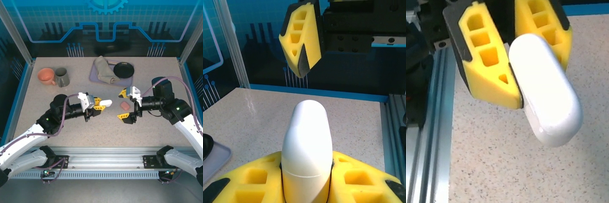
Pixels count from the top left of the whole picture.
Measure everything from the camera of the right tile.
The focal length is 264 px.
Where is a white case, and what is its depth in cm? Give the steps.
Pixel: (546, 89)
Opposite edges: (519, 36), (568, 141)
Size in pixels = sqrt((568 - 519)^2 + (141 - 36)^2) = 116 px
Actual size ≈ 5.9 cm
Distance from the camera = focal length * actual size / size in pixels = 264 * 5.9 / 116 = 13.4 cm
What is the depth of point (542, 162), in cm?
44.3
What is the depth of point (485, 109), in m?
0.522
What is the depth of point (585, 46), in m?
0.663
